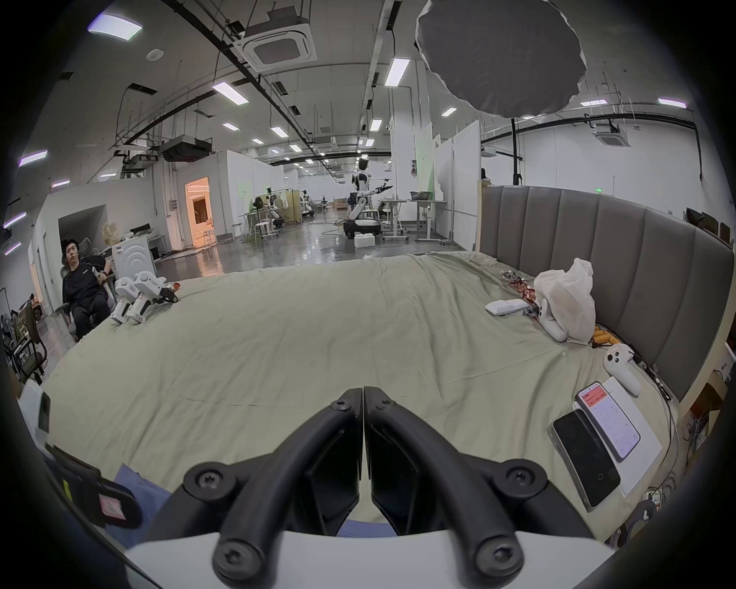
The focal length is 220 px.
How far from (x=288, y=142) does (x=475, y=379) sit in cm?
815.1

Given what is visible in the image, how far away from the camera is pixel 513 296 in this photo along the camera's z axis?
1.875ft

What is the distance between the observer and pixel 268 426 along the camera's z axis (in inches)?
10.06

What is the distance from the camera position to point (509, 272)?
2.403 feet

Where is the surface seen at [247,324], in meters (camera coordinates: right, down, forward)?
(-0.317, 0.078, 0.513)

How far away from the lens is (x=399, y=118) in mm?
4537

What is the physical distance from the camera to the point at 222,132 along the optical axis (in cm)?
460.3

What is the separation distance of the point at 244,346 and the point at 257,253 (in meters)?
4.020

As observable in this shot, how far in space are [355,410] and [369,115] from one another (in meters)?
7.830

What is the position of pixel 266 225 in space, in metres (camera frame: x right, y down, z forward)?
(-2.572, -1.760, 4.940)

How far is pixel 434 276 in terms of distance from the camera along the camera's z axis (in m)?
0.751

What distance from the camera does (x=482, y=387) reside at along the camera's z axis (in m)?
0.304

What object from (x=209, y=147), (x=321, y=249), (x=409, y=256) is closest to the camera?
(x=409, y=256)

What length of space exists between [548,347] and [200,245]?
7728 mm

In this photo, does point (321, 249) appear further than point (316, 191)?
No

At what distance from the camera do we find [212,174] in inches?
194.73

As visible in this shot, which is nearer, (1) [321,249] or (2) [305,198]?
(1) [321,249]

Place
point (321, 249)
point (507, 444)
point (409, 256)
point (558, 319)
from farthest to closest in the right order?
point (321, 249), point (409, 256), point (558, 319), point (507, 444)

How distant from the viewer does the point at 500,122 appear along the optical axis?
16.749 ft

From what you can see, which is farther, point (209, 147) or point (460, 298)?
point (209, 147)

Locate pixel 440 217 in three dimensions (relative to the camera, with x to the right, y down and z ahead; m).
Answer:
(1.337, -1.439, 3.773)

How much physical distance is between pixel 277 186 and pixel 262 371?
7.513 m

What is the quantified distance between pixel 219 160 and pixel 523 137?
33.772ft
